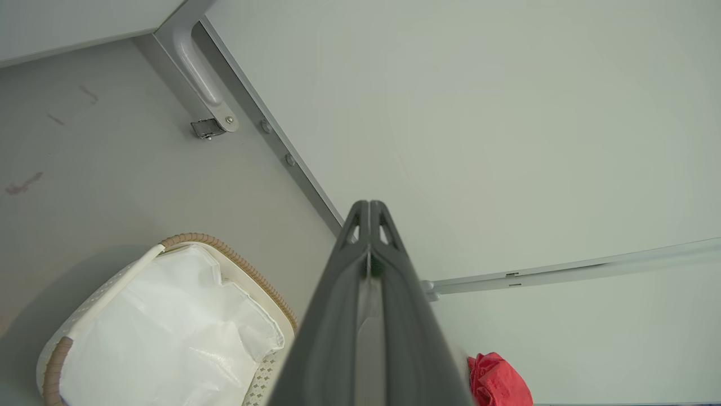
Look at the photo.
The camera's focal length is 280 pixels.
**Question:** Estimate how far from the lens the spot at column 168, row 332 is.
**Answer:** About 37.7 centimetres

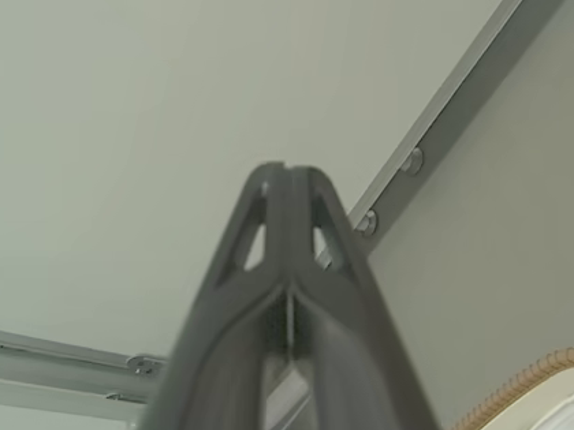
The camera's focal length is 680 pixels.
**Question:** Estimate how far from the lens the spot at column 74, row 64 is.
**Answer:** About 63.9 centimetres

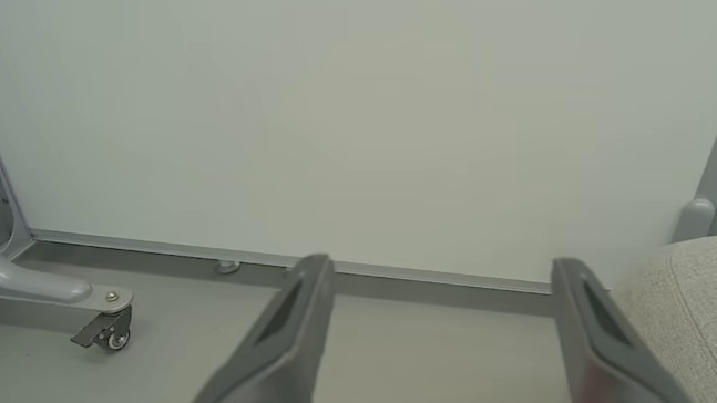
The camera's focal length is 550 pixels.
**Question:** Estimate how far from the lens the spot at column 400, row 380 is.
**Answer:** About 69.6 centimetres

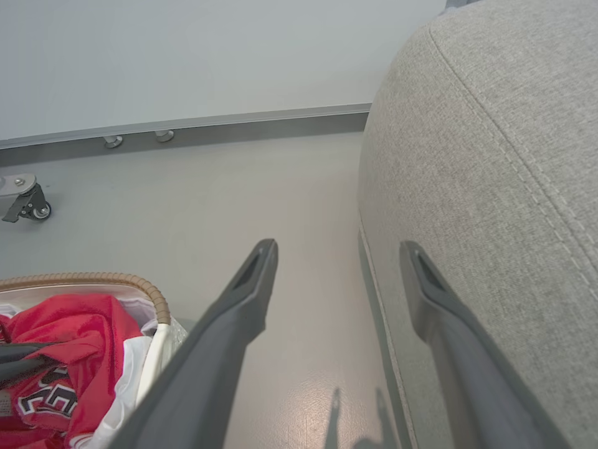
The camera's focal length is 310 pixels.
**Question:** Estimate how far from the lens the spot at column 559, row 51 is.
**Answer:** About 15.1 centimetres

